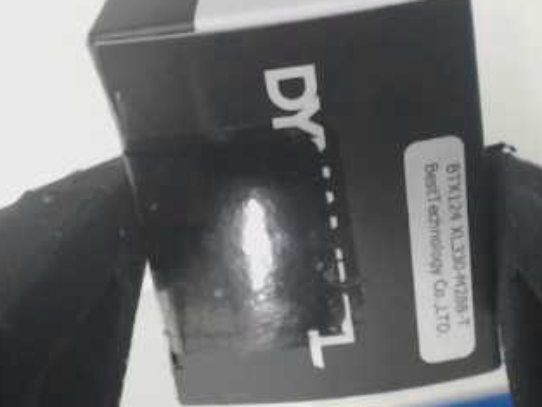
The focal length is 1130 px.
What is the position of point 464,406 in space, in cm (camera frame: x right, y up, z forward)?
(5.0, -5.2, 29.3)

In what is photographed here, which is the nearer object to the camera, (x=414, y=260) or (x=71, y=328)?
(x=71, y=328)

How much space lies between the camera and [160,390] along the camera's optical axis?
28.5 centimetres

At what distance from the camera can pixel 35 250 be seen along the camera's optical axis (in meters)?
0.110

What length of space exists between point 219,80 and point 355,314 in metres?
0.036

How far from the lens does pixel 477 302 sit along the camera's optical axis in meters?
0.141

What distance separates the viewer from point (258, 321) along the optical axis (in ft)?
0.472

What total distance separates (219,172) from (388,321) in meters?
0.030

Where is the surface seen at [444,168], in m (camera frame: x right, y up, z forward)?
(0.020, 0.004, 0.131)

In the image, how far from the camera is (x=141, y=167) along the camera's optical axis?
0.132 metres

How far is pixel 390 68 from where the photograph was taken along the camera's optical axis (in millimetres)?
125

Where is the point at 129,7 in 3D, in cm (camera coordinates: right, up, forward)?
(-1.7, 2.3, 13.1)

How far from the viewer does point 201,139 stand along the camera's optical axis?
13.0cm

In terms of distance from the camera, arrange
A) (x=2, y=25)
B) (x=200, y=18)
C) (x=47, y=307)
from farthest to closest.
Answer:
(x=2, y=25)
(x=200, y=18)
(x=47, y=307)

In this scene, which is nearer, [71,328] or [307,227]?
[71,328]

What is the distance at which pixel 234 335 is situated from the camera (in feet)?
0.476

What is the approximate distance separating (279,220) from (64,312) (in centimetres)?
3.5

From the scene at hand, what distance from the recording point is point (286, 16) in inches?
4.81

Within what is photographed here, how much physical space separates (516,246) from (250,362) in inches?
1.55

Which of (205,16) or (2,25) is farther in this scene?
(2,25)

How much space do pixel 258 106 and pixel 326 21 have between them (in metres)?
0.013

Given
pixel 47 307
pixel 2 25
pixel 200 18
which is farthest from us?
pixel 2 25
